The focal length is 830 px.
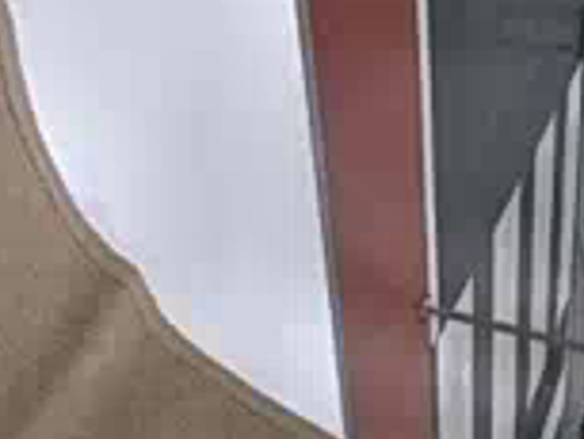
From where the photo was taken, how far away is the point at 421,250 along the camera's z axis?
363.3cm

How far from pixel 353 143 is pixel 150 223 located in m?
2.474

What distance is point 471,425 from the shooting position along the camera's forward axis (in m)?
4.859

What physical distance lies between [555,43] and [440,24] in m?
2.302

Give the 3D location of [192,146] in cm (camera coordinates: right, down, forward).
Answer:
(-5.0, -3.6, 40.8)

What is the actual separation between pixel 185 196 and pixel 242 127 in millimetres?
58

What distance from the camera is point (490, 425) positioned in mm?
5341

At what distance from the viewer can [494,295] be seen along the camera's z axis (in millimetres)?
4858

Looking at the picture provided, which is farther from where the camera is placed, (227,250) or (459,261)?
(459,261)

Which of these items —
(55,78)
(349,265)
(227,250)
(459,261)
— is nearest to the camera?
(55,78)

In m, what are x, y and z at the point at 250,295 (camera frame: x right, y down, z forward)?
(-0.025, 0.044, 0.491)

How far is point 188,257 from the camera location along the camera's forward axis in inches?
16.69

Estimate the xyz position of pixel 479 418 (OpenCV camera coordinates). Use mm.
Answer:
(1075, 1143, 5020)

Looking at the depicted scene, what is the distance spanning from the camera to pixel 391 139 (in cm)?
311.7

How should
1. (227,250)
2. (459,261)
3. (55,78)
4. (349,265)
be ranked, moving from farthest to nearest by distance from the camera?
(459,261) → (349,265) → (227,250) → (55,78)

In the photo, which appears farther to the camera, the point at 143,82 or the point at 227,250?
the point at 227,250

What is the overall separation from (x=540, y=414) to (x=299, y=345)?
6.858 meters

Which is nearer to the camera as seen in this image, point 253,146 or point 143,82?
point 143,82

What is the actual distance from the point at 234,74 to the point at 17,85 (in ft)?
0.507

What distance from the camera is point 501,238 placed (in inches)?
190.77

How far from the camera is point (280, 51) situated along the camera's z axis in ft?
1.535

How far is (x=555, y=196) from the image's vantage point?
19.876 feet

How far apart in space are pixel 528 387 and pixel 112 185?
20.791 ft
